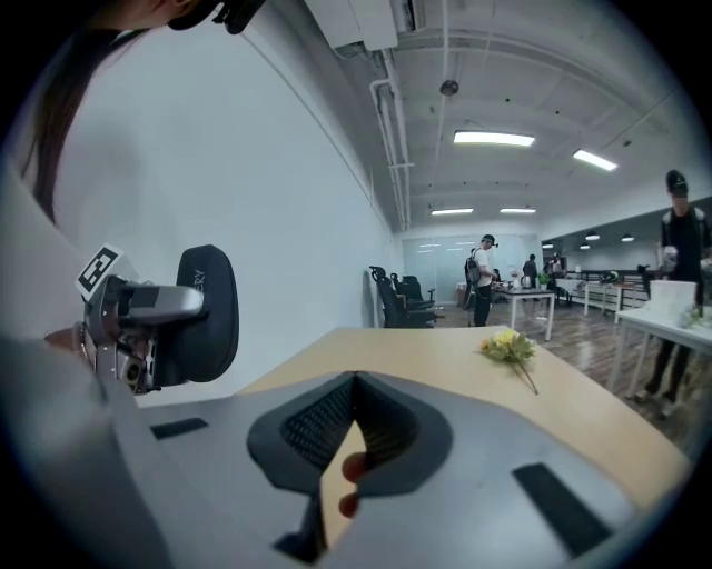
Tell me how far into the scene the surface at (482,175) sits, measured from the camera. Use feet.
10.5 ft
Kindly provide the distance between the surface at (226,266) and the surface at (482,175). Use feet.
17.4 ft
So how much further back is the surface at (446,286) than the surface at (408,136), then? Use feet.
7.2 ft
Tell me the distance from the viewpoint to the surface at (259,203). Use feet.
1.7 ft
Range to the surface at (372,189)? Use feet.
7.9 ft
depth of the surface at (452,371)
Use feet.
1.5 ft
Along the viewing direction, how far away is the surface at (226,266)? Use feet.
0.5 ft
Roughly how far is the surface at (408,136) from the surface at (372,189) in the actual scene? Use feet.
4.5 ft
